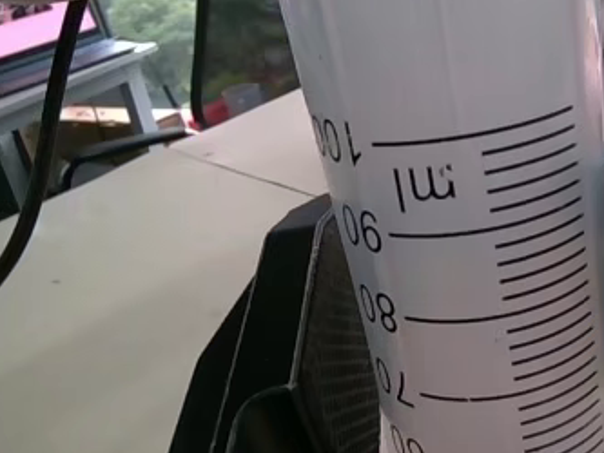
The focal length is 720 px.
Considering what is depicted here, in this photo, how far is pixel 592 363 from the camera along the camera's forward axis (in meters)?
0.09

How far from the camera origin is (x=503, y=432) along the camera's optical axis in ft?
0.28

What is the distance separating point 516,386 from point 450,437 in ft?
0.03

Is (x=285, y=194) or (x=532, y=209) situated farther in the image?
(x=285, y=194)

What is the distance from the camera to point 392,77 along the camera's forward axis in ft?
0.23

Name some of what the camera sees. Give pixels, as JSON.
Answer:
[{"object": "clear syringe", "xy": [456, 187]}]

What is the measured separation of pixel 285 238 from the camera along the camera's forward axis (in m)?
0.09

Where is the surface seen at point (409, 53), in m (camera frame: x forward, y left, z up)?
(0.070, -0.011, 0.017)

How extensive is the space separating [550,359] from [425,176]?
0.03 metres

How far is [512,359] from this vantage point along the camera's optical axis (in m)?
0.08

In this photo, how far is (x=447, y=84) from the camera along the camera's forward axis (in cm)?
7.0

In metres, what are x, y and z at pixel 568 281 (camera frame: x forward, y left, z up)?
(0.080, -0.031, -0.006)

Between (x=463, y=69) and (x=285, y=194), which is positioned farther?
(x=285, y=194)

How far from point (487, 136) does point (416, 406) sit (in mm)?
36

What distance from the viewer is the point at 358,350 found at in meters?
0.09

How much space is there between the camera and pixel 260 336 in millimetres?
72
